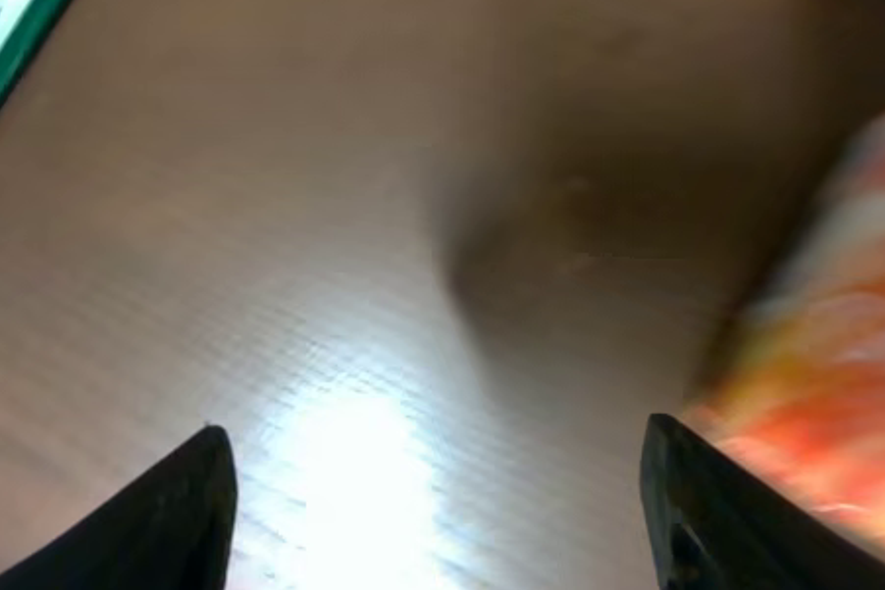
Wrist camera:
Sideways move to line up with the package seen at 884,406, please. In centimetres, please. Roughly is fine. Say it as you would aloud.
Answer: Right by eight centimetres.
In the direction the gripper is pointing, how far off is the package seen at 884,406 (centimetres)? Roughly is fine. Say it as you would aloud.
Answer: Two centimetres.
